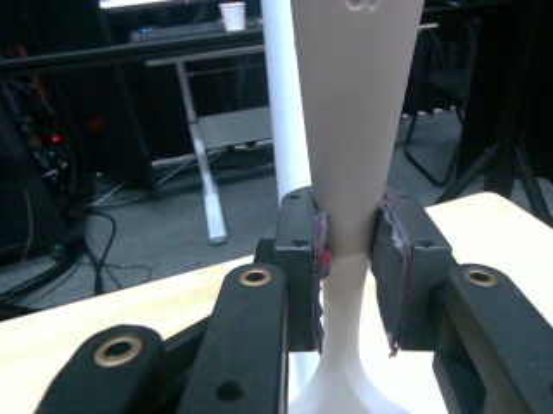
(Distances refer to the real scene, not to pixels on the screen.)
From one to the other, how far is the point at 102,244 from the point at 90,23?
0.848 m

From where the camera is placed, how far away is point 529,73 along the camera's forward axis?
1125 millimetres

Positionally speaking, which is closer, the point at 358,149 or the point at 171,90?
the point at 358,149

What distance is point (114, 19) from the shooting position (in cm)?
154.2

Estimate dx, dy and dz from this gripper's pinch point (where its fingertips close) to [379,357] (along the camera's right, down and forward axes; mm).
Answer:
(82, 144, 253)

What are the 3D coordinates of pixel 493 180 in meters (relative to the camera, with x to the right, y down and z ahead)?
(0.865, -0.107, 1.416)

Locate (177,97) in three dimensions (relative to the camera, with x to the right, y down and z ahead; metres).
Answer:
(-0.511, -0.573, 1.997)

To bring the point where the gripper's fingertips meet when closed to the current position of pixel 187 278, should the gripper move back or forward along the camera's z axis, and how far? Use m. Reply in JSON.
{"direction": "forward", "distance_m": 0.389}

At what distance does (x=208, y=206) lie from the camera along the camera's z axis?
163.1cm

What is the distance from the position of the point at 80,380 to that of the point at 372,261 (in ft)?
0.235

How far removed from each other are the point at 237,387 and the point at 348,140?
0.167ft

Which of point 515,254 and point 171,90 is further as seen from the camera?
point 171,90

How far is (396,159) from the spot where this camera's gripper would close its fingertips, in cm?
196.2

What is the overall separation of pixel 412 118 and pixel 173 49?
1.809m

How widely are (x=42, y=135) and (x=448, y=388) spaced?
1969 millimetres

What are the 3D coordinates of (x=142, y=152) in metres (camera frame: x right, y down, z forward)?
(-0.587, -0.242, 1.713)

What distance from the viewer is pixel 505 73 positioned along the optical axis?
1222mm

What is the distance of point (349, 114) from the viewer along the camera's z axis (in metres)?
0.073

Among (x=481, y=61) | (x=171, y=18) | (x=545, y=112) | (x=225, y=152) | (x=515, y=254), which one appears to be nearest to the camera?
(x=515, y=254)

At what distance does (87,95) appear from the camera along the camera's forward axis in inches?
68.31

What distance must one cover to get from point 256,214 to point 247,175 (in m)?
0.373

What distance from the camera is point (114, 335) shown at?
0.063 m

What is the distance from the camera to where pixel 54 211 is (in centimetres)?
148.0

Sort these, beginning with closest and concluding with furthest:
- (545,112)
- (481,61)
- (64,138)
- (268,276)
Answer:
(268,276), (481,61), (545,112), (64,138)

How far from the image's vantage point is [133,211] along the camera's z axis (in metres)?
1.795

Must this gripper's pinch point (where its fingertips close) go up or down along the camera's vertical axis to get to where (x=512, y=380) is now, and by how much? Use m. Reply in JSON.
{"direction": "down", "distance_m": 0.017}
